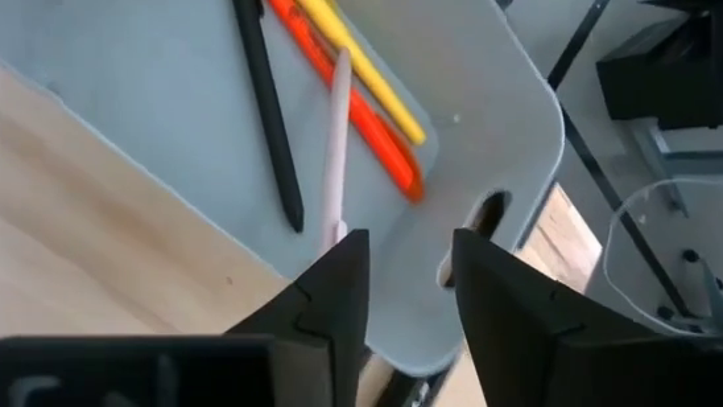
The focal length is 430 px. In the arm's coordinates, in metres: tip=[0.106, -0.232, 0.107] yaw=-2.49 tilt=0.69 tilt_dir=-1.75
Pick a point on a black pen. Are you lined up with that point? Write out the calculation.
Black pen: pixel (263, 90)
Going straight down, the gripper lands at: (274, 226)
Gap right in the image ≈ -0.010 m
Gap up in the image ≈ 0.063 m
Image right, in the arm's axes = (cos(yaw), sin(yaw)) = (cos(-2.49), sin(-2.49)) = (-0.795, -0.606)
Image up, in the arm's axes = (-sin(yaw), cos(yaw)) = (0.606, -0.795)
Move = gap right * image right + gap up * image up = -0.010 * (-0.795, -0.606) + 0.063 * (0.606, -0.795) = (0.046, -0.044) m
Goal = tip + move = (0.106, -0.232) + (0.046, -0.044) = (0.152, -0.276) m
Distance to move = sqrt(0.046^2 + (-0.044)^2) = 0.064 m
Lined up (within 0.02 m)? 0.064 >= 0.02, so no
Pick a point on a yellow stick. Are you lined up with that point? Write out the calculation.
Yellow stick: pixel (334, 37)
Going straight down, the gripper lands at: (274, 226)
Gap right in the image ≈ 0.025 m
Gap up in the image ≈ 0.095 m
Image right, in the arm's axes = (cos(yaw), sin(yaw)) = (cos(-2.49), sin(-2.49)) = (-0.795, -0.606)
Image up, in the arm's axes = (-sin(yaw), cos(yaw)) = (0.606, -0.795)
Move = gap right * image right + gap up * image up = 0.025 * (-0.795, -0.606) + 0.095 * (0.606, -0.795) = (0.038, -0.091) m
Goal = tip + move = (0.106, -0.232) + (0.038, -0.091) = (0.144, -0.323) m
Distance to move = sqrt(0.038^2 + (-0.091)^2) = 0.099 m
Lined up (within 0.02 m)? 0.099 >= 0.02, so no
